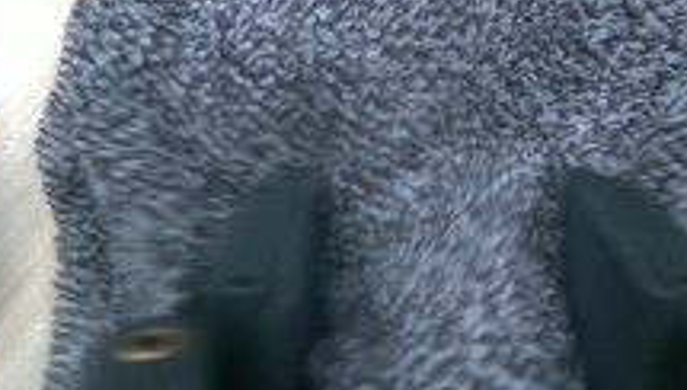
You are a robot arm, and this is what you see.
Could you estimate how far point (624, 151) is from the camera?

roughly 10.7 centimetres

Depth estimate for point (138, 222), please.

roughly 10.1 centimetres

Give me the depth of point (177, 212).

roughly 10.2 centimetres

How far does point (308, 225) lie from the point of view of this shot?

roughly 9.1 centimetres

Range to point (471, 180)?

roughly 10.7 centimetres

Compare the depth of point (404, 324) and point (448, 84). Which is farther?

point (448, 84)

